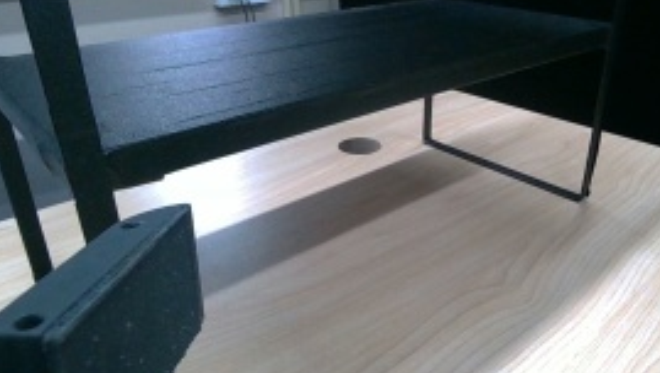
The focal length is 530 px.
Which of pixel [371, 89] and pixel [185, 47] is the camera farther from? pixel [185, 47]
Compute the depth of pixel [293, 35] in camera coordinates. 39.8 cm
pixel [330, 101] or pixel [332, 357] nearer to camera pixel [330, 101]
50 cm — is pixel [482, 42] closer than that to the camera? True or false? true
